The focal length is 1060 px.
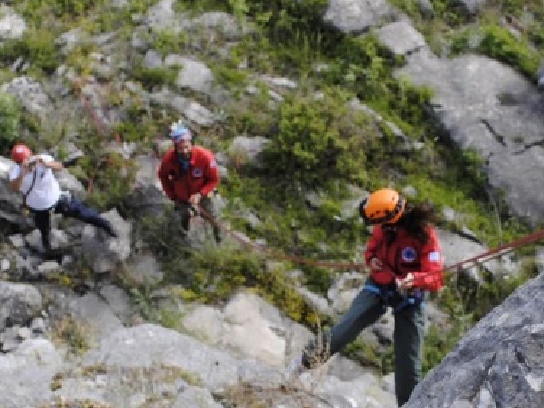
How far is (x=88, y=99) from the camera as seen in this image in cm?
1198

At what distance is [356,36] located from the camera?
12621mm

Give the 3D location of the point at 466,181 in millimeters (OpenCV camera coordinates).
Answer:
(2155, -250, 11613)

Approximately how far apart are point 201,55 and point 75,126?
1748 millimetres

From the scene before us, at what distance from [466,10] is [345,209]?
3.45 meters

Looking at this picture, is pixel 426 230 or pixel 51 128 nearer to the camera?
pixel 426 230

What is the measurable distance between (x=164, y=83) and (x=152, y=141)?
811 mm

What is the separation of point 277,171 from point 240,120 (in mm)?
741

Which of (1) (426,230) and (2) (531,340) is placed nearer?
(2) (531,340)

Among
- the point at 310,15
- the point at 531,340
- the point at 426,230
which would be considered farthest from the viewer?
the point at 310,15

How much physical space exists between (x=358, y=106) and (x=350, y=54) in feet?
2.59

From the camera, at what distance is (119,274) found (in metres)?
10.8

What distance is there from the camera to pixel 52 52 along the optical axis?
41.3 ft

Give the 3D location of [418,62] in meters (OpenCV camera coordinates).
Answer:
(1.73, -1.65, 12.43)

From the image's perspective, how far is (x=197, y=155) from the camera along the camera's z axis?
10501mm

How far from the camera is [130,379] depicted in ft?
29.5

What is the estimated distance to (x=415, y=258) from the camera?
808cm

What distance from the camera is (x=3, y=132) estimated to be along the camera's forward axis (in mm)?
11517

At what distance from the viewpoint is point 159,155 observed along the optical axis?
1166cm

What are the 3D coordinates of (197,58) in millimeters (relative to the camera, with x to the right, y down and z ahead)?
(-829, -1658, 12516)

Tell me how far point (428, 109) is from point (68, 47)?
4.18 metres

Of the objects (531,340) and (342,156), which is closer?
(531,340)

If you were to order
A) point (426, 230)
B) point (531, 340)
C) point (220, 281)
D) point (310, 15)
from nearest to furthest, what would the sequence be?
1. point (531, 340)
2. point (426, 230)
3. point (220, 281)
4. point (310, 15)
